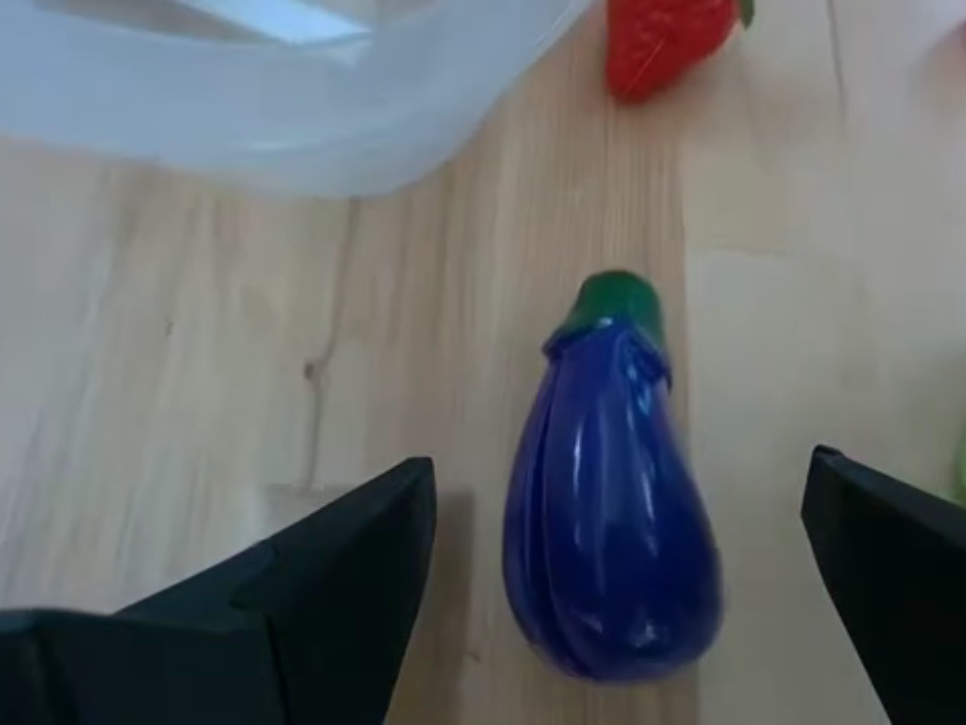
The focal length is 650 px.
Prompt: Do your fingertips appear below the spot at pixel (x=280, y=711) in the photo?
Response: no

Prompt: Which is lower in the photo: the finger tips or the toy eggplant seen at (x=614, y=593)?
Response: the toy eggplant seen at (x=614, y=593)

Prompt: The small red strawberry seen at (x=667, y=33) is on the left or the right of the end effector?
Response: right

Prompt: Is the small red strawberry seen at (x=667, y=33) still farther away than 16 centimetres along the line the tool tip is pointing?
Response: no

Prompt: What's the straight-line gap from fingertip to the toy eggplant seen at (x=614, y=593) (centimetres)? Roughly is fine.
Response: 2 centimetres

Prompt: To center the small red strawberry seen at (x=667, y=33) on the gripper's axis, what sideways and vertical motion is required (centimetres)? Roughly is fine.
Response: right: 1 centimetre and up: 8 centimetres

